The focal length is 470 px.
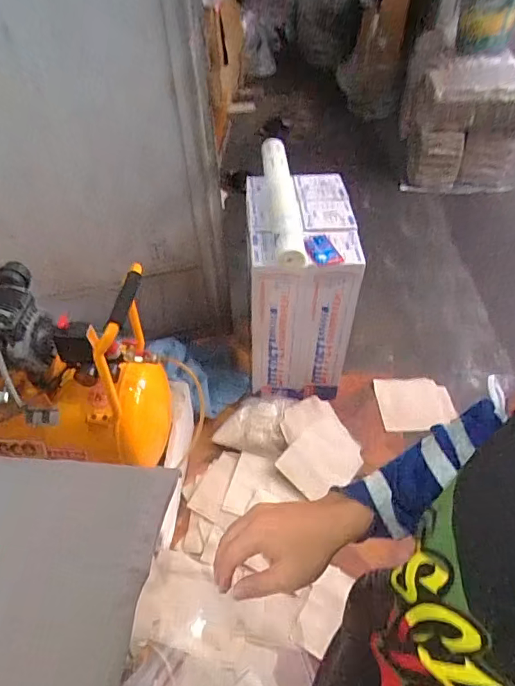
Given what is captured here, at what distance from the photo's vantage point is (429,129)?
253.7 centimetres

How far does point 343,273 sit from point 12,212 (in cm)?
96.7

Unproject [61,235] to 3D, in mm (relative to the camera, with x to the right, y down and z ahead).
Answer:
(-603, -330, 1434)

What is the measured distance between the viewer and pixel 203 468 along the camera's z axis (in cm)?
154.2

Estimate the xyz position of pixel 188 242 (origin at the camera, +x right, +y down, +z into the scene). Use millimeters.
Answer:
(-236, -343, 1595)

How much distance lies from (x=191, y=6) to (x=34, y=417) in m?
1.023

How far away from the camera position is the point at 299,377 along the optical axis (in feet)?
5.409

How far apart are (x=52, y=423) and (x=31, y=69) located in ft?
2.775

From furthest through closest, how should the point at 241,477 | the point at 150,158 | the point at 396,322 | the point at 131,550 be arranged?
1. the point at 396,322
2. the point at 241,477
3. the point at 150,158
4. the point at 131,550

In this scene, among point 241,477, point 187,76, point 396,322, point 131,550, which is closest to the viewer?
point 131,550

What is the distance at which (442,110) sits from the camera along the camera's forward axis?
8.017 ft

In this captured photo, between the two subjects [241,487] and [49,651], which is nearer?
[49,651]

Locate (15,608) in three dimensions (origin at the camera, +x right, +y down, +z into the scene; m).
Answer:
(-0.245, 0.268, 0.470)

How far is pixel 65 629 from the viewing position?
1.533ft

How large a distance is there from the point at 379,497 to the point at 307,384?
1236 millimetres

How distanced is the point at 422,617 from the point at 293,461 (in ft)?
4.212

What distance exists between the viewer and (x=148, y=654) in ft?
3.870

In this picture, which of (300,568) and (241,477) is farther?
(241,477)

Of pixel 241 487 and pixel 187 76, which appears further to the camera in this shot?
pixel 241 487

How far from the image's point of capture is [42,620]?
0.468 m

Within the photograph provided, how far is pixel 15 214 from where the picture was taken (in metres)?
1.357

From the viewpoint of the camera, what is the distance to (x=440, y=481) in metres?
0.428

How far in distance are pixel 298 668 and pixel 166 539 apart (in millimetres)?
490
